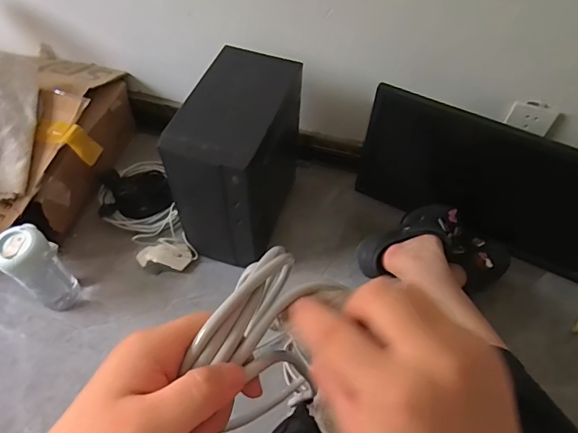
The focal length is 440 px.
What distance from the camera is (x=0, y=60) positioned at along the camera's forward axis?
2.820 ft

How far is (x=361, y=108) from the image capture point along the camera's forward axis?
1077 mm

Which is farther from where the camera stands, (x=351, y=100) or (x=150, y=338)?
(x=351, y=100)

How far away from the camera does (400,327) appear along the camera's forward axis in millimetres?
186

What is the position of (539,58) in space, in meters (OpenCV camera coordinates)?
(0.465, -0.294, 0.824)

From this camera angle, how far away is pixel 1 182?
0.832 meters

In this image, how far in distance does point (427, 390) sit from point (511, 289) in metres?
0.916

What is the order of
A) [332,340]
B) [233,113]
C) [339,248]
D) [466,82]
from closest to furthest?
[332,340] < [233,113] < [466,82] < [339,248]

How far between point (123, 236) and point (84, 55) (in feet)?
1.533

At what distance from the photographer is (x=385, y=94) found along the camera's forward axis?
80.4 cm

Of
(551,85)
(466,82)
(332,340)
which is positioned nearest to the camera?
(332,340)

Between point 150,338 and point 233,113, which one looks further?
point 233,113

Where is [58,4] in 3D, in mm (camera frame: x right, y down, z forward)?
(-537, -492, 1032)

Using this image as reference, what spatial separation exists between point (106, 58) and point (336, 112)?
57.6cm

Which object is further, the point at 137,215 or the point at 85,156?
the point at 137,215

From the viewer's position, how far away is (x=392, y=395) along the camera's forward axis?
0.169 metres

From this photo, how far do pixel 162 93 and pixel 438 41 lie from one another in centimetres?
65.7

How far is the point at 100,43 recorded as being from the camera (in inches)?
41.76

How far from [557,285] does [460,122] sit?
0.439 meters

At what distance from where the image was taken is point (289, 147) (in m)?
0.970

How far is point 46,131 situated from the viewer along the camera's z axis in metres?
0.885

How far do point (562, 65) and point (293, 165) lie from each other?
22.56 inches

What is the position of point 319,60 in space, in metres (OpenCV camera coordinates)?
(0.073, -0.369, 1.052)
